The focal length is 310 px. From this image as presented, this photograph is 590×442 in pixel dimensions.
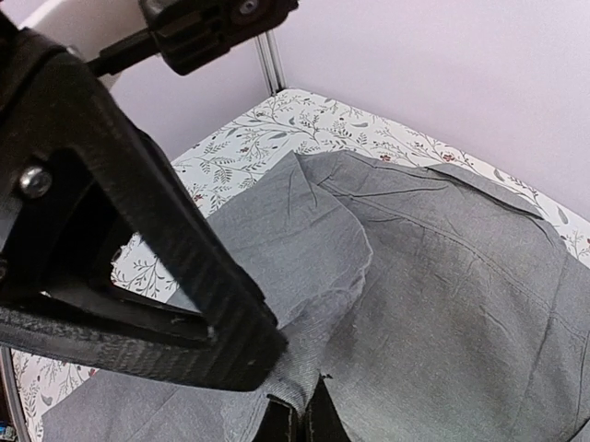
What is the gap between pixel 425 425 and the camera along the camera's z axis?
0.208 metres

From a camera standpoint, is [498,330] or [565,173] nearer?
[498,330]

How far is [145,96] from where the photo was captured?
0.477 metres

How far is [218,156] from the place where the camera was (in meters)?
0.498

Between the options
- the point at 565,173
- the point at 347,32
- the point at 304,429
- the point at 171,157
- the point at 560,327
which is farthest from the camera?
the point at 171,157

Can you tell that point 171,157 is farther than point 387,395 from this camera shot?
Yes

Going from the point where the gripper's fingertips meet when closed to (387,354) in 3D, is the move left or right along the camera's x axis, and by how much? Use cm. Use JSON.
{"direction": "right", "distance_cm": 8.1}

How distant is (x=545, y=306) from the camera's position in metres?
0.246

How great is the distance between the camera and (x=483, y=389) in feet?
0.706

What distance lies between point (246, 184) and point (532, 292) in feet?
1.269

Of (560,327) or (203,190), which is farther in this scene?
(203,190)

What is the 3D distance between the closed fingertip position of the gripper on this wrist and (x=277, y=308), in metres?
0.219

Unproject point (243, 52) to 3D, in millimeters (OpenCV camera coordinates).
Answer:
(-107, -337, 570)

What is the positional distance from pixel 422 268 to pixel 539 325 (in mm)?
143

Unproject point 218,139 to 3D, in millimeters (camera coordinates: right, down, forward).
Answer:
(-139, -142, 534)

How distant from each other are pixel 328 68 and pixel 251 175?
25.3cm

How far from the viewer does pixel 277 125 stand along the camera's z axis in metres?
0.526

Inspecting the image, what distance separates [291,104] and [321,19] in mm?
171

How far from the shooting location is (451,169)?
0.375 metres

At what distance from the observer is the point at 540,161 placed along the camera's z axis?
1.070 feet

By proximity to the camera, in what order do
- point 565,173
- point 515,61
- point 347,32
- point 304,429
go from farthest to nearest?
1. point 347,32
2. point 565,173
3. point 515,61
4. point 304,429

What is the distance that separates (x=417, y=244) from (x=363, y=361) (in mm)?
141

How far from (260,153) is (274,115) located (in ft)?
0.362

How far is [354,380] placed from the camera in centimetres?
24.8

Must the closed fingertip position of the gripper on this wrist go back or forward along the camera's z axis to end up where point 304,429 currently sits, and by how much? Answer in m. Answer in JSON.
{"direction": "back", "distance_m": 0.027}

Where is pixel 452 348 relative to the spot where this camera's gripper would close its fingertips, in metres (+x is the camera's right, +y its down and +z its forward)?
(0.141, 0.066, 0.154)

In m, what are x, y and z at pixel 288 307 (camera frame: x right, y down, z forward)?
(-0.009, 0.088, 0.306)
